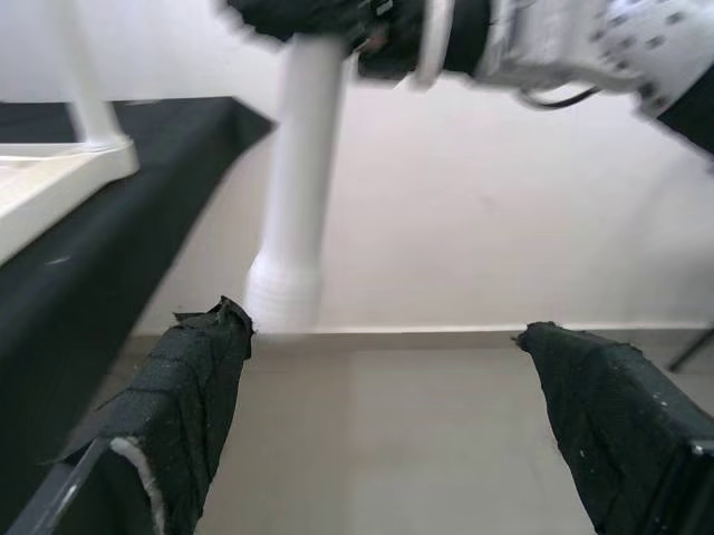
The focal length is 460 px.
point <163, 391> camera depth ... 0.066 metres.
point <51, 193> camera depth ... 0.485 metres.
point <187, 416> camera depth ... 0.070 metres.
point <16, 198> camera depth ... 0.462 metres.
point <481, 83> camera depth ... 0.250 metres.
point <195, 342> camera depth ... 0.079 metres.
